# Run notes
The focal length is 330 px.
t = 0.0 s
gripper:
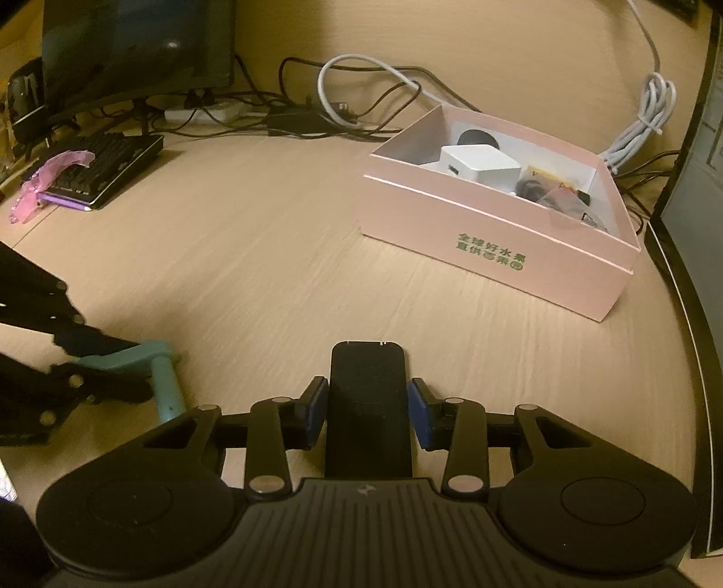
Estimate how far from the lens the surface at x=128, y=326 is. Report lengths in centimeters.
18.5
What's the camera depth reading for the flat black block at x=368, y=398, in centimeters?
14.4
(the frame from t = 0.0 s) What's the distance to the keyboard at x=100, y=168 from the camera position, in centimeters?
29.3
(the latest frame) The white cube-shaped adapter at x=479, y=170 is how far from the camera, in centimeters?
21.3
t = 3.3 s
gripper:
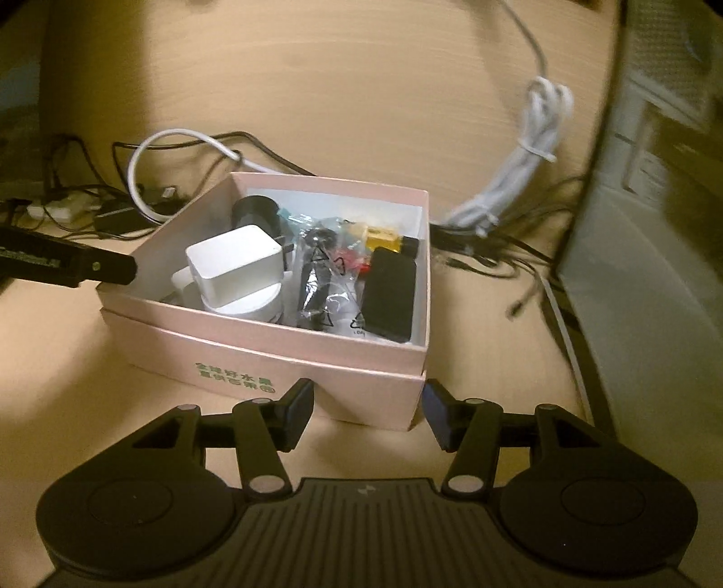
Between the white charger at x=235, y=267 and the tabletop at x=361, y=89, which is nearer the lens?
white charger
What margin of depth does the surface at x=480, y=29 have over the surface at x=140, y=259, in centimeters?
5.8
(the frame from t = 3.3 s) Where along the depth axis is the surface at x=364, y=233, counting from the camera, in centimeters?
27.0
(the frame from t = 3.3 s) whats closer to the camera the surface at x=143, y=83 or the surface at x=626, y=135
surface at x=626, y=135
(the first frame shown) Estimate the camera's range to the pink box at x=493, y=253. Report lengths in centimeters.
21.4
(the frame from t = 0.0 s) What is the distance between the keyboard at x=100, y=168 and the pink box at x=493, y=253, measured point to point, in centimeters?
44.8
